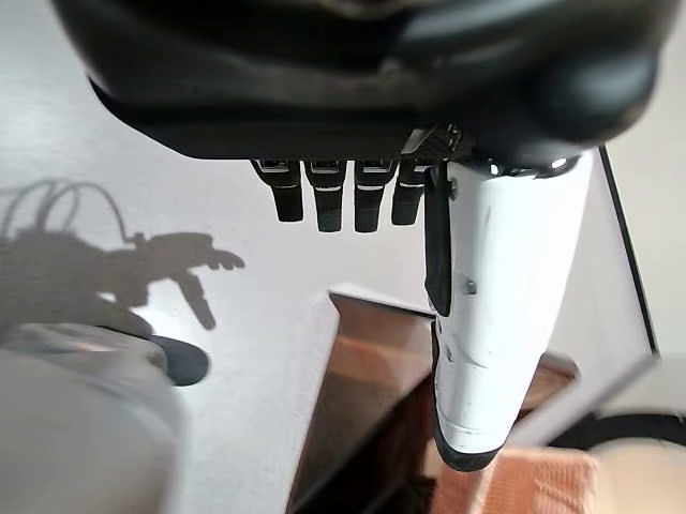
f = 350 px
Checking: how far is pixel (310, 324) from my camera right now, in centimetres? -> 70.3 centimetres.
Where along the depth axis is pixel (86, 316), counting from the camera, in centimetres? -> 49.5 centimetres.
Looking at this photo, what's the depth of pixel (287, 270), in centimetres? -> 69.5 centimetres.
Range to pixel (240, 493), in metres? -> 0.581 metres.
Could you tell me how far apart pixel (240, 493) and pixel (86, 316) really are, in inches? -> 14.8 inches.
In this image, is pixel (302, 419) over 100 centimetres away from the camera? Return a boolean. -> False
